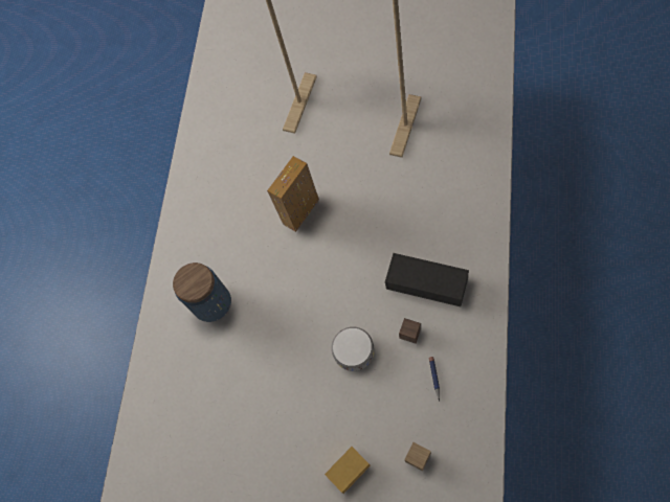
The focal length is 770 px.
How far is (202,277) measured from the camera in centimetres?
151.4

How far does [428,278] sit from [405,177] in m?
0.27

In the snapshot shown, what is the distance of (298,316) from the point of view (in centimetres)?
160.3

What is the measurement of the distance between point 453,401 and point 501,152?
56.6 centimetres

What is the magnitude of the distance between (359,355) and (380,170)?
0.43 meters

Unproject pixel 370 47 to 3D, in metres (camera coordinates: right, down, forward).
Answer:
(0.084, -0.488, 1.835)

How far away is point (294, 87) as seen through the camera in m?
1.73

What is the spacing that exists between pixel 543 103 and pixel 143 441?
1.72 metres

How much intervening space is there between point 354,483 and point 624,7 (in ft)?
6.62

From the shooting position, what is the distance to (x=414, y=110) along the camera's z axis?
1.74 meters

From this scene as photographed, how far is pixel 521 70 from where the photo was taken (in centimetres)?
260.7

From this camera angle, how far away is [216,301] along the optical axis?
1547 mm

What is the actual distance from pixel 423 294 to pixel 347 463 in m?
0.37

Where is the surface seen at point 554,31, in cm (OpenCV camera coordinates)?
(76.7, -76.8, 264.9)

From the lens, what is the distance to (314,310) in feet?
5.26

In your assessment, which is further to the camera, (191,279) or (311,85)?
(311,85)

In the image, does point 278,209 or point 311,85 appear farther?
point 311,85

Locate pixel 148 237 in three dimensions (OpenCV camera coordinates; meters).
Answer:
(-0.612, -0.043, 2.547)

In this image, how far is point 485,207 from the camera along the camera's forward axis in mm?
1641

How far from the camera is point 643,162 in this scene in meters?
2.42
